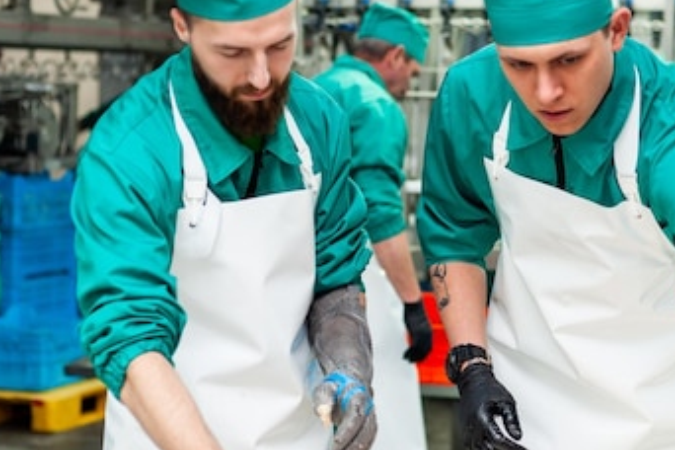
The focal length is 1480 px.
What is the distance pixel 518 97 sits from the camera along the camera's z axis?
2.84 metres

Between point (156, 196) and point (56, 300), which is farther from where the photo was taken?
point (56, 300)

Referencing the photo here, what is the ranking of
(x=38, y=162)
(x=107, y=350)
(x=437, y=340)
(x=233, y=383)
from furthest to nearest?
(x=38, y=162) > (x=437, y=340) > (x=233, y=383) > (x=107, y=350)

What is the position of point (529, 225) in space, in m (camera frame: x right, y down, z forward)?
(0.37, 0.00, 2.87)

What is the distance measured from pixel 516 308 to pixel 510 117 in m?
0.41

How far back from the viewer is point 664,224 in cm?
269

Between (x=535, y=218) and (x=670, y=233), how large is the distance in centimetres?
28

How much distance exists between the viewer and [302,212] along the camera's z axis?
2.76 m

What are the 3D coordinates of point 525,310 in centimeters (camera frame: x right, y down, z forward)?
(38, 17, 296)

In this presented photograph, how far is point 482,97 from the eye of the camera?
2892 mm

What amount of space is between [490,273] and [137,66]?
18.0ft

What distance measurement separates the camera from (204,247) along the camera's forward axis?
266 centimetres

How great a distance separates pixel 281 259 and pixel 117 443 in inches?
19.1

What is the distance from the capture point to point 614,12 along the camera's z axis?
103 inches

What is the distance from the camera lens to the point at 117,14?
8513mm

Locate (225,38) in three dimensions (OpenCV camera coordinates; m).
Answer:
(-0.19, -0.31, 2.50)

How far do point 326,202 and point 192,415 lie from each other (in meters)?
0.73

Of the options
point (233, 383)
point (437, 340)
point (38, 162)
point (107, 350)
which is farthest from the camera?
point (38, 162)

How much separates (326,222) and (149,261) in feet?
1.83

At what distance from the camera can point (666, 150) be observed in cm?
262

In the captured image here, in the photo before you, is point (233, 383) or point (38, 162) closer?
point (233, 383)

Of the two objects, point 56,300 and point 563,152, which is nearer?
point 563,152

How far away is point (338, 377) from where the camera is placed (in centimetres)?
259
